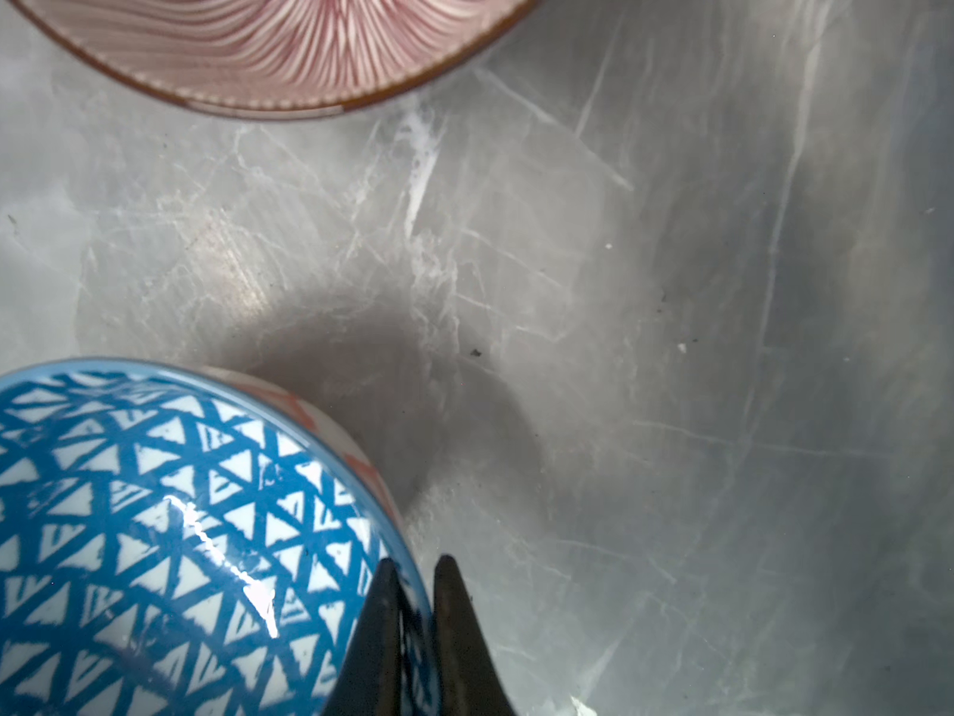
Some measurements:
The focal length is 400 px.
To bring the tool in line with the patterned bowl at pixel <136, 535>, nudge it left.
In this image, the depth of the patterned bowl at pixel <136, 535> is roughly 125 mm.
